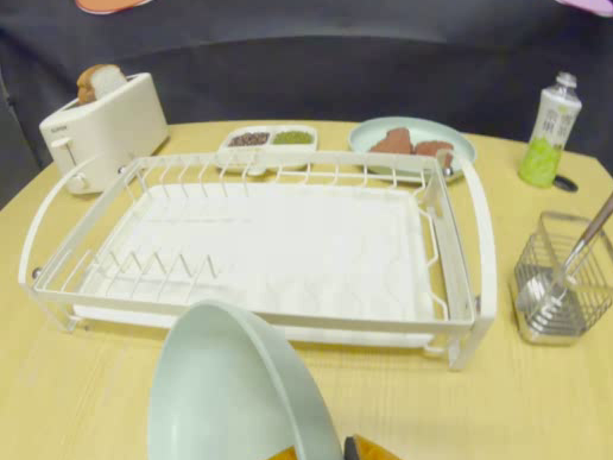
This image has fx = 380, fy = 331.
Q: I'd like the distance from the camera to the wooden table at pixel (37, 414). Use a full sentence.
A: The estimated depth of the wooden table at pixel (37, 414) from the camera is 253 millimeters.
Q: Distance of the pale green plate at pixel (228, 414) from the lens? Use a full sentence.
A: The distance between the lens and the pale green plate at pixel (228, 414) is 192 millimeters.
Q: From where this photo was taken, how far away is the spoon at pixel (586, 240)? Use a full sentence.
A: The distance between the lens and the spoon at pixel (586, 240) is 284 millimeters.
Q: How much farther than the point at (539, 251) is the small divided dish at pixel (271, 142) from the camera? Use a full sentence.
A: The camera's distance to the small divided dish at pixel (271, 142) is greater than its distance to the point at (539, 251) by 354 millimeters.
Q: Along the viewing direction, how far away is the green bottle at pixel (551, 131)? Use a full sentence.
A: Measured from the camera, the green bottle at pixel (551, 131) is 465 millimeters away.
